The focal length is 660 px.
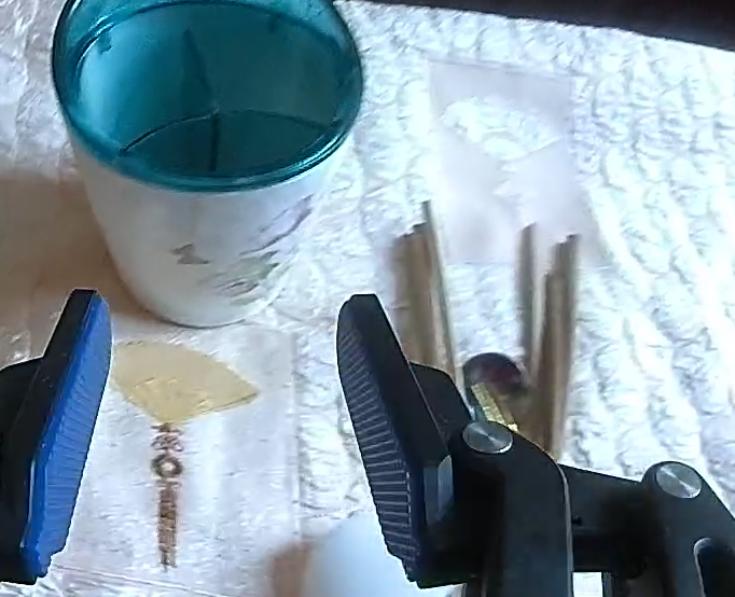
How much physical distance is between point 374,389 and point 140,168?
0.460 feet

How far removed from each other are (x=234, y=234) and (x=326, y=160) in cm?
4.3

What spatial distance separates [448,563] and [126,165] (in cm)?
17.3

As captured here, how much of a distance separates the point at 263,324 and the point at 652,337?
21.2 centimetres

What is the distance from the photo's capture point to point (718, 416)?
32.3 centimetres

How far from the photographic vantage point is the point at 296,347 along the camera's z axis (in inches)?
12.05

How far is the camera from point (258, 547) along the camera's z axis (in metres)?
0.249

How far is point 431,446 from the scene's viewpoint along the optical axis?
0.087 m

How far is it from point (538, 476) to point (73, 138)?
0.193 meters

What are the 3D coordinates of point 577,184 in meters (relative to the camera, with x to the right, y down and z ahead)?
(0.132, -0.064, 0.396)

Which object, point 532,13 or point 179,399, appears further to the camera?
point 532,13

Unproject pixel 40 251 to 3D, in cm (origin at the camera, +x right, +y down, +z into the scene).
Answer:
(-15.8, -1.9, 29.5)

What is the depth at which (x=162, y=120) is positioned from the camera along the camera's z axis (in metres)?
0.274

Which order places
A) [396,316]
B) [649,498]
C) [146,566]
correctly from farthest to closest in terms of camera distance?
1. [396,316]
2. [146,566]
3. [649,498]

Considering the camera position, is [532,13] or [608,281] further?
[532,13]

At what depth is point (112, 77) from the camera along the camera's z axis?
9.85 inches

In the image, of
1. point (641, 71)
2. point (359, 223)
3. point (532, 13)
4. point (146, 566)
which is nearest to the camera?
point (146, 566)

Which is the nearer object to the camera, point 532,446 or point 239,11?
point 532,446

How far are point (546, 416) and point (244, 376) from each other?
14.2cm

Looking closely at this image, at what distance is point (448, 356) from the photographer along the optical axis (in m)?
0.308

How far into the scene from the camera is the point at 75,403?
0.300 ft

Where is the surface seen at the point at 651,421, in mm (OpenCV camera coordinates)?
(147, 68, 317)

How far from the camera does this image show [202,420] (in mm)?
275
